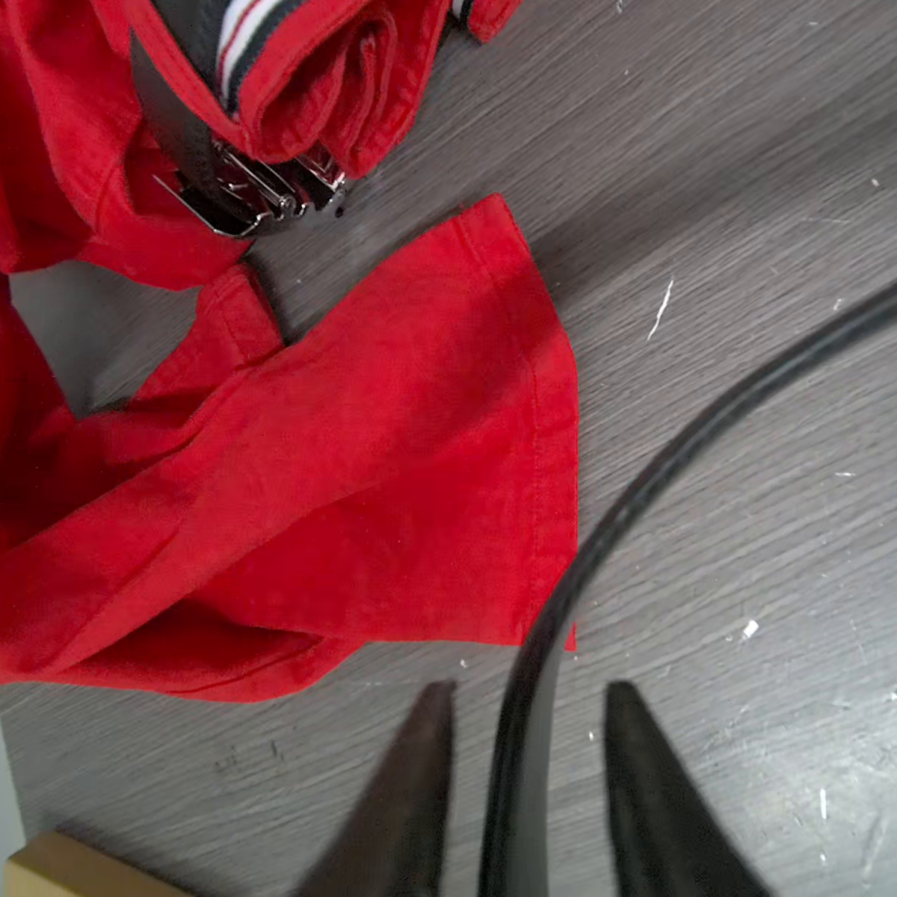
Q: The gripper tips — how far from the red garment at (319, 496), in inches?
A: 4.8 in
